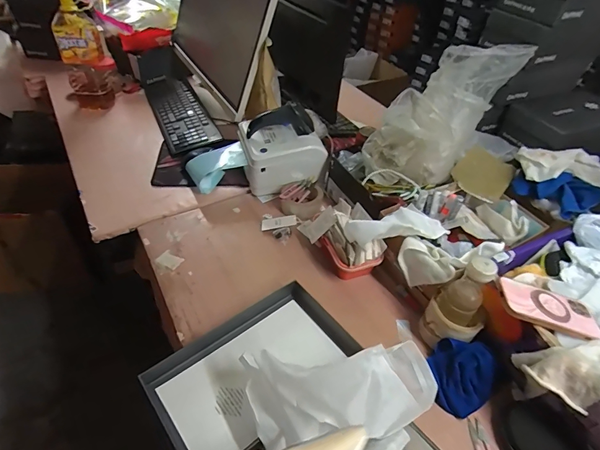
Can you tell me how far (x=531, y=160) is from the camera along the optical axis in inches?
31.09

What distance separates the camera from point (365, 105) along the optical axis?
193.6 cm

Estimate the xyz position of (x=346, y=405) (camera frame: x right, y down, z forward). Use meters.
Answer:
(0.054, 0.209, 0.420)

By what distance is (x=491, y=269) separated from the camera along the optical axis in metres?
0.539

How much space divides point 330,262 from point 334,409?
1.236ft

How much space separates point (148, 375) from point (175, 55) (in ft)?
3.627

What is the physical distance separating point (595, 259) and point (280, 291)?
53.8cm

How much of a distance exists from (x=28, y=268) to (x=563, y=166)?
1.611 metres

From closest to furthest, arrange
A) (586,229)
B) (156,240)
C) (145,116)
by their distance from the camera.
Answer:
(586,229) < (156,240) < (145,116)

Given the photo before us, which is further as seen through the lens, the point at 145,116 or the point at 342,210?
the point at 145,116

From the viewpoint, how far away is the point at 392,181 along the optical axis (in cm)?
82.2

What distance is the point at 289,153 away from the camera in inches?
33.61

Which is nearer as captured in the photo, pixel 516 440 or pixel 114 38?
pixel 516 440

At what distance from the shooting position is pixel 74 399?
46.35 inches

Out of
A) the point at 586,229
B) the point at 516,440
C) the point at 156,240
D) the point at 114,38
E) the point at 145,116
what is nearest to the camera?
the point at 516,440

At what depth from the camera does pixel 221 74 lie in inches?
58.33

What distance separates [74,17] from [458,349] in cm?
120.8

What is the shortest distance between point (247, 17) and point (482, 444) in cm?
136.3

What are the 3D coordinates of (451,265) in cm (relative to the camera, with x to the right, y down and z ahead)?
(25.7, 6.9, 61.8)

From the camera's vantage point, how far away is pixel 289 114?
0.863m

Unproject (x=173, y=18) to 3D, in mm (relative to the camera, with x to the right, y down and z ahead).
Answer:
(-460, -754, 1327)

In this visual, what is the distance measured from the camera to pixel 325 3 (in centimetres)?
102.3

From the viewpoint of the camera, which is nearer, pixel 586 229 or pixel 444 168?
pixel 586 229
